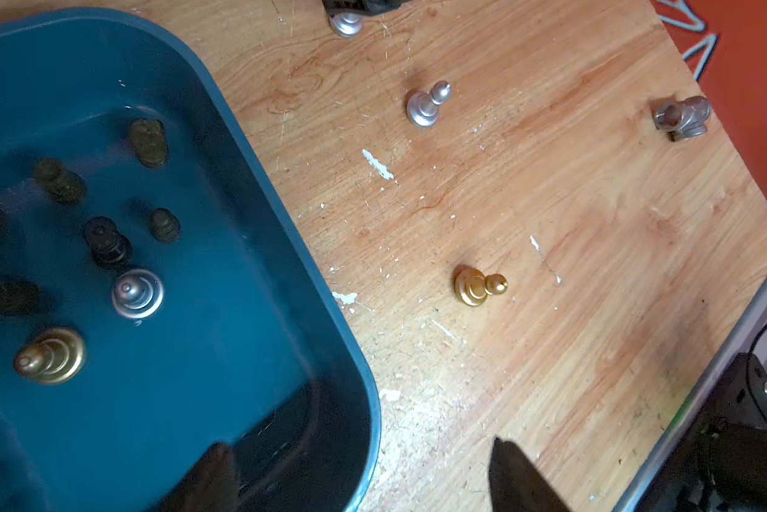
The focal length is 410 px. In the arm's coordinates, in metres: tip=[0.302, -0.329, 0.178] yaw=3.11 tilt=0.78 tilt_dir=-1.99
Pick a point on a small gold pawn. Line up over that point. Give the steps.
Small gold pawn: at (475, 286)
Spot straight below the gripper: (262, 387)
Offset right in the image ≈ 0.138 m
Offset up in the image ≈ 0.056 m
Image right, in the arm's axes = (cos(yaw), sin(yaw)) = (cos(3.11), sin(3.11)) = (-1.000, 0.032)
Image up, in the arm's axes = (-sin(yaw), cos(yaw)) = (-0.032, -1.000)
Move = offset right × image right + offset up × image up = 0.138 × (-1.000, 0.032) + 0.056 × (-0.032, -1.000) = (-0.140, -0.052) m
Goal = tip + move = (0.302, -0.329) + (-0.140, -0.052) = (0.162, -0.381) m
Length of the move = √((-0.140)² + (-0.052)²) = 0.149 m
Lined up before the move (within 0.02 m)? 0.149 ≥ 0.02, so no
